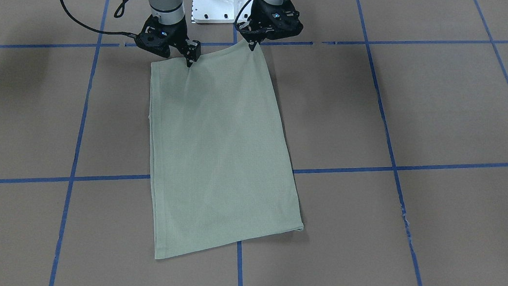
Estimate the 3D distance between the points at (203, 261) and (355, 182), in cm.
40.9
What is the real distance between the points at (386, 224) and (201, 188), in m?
0.448
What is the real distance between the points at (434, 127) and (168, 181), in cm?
71.7
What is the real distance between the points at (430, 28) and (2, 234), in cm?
128.7
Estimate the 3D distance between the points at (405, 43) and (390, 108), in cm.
24.0
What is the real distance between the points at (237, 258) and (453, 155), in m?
0.617
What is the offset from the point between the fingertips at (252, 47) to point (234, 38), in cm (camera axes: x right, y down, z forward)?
-5.6, -4.9, 9.2
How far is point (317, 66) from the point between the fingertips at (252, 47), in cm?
20.3
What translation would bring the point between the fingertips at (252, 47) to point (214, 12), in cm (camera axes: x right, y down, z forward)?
-11.7, -13.5, 11.2
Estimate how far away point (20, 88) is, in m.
0.910
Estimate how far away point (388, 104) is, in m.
0.940
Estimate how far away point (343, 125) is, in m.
0.903
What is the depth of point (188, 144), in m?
0.852
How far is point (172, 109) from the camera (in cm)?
89.5
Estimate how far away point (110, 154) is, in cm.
84.3
